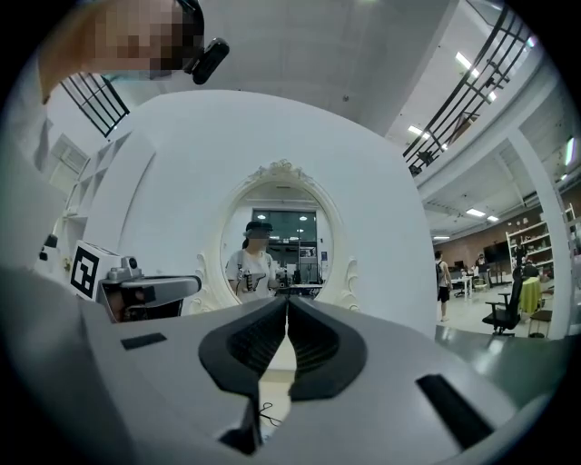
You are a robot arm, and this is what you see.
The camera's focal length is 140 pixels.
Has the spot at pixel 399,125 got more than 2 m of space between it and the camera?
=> yes
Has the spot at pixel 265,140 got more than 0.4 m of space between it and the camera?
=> yes
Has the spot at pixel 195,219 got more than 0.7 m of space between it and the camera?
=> no
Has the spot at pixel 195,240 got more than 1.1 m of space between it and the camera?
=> no
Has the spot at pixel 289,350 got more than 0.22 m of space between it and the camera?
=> yes
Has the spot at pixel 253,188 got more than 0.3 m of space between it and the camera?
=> yes
